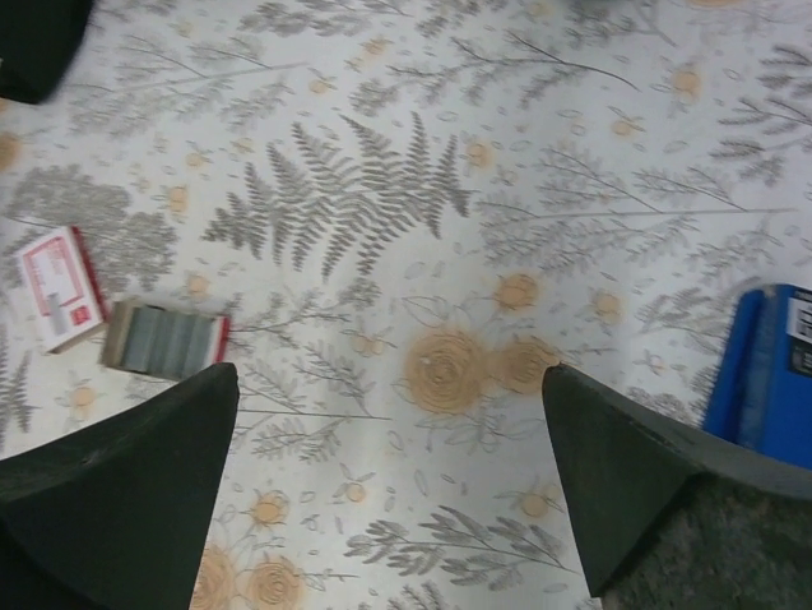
Input: The white-and-red box width? Tell me briefly.
Output: I'd say 0.042 meters.
